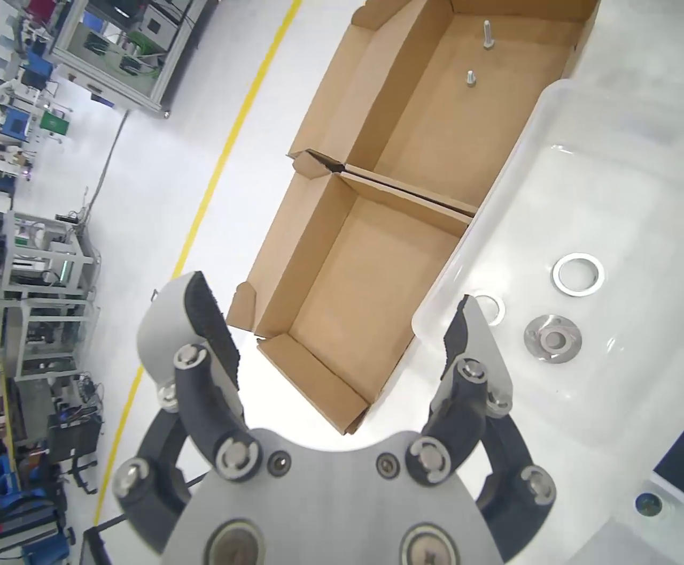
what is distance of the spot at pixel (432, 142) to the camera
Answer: 38.5 cm.
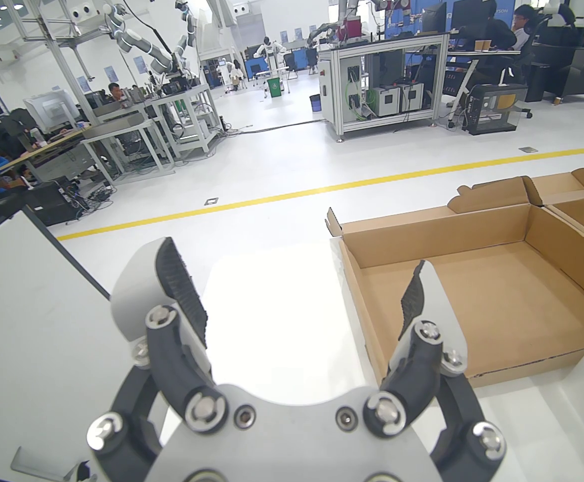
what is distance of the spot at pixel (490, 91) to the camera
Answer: 228.7 cm.
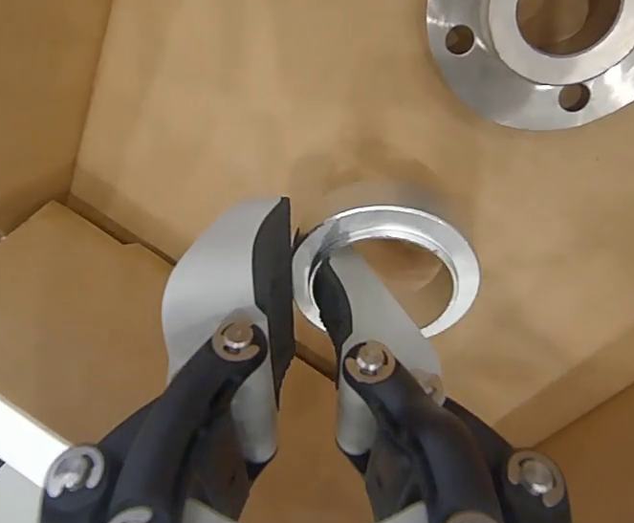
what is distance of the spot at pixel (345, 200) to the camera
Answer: 12.3 cm.
